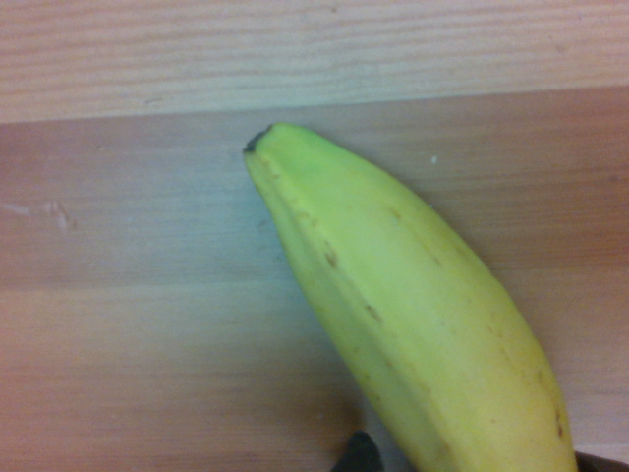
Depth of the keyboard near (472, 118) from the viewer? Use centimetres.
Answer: I'd need a view that shows the keyboard, and this one doesn't.
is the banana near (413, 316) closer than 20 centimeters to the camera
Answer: yep
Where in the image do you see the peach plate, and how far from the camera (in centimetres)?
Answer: I can't answer that: there isn't a peach plate in the photo.
